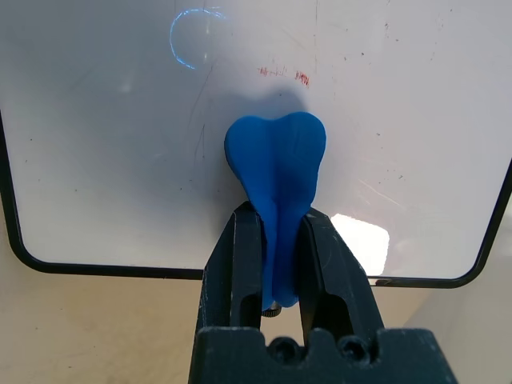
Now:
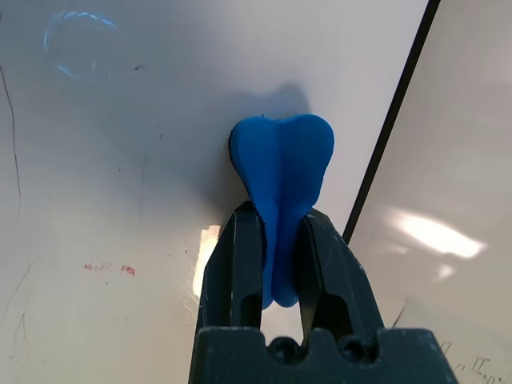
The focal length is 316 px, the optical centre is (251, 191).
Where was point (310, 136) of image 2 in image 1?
moved
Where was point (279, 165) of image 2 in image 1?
moved
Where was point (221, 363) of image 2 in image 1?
on the gripper
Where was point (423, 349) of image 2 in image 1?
on the gripper
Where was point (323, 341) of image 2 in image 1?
on the gripper
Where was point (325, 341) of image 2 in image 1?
on the gripper
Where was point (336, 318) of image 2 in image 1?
on the gripper
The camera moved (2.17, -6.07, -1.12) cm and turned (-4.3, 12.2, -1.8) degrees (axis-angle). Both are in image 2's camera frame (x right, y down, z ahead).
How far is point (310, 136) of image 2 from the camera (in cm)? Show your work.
Same point in image 1: it moved, so can't triangulate
Depth by eye ≈ 10.8 cm
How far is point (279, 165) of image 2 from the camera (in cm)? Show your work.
Same point in image 1: it moved, so can't triangulate
Depth by eye ≈ 10.8 cm
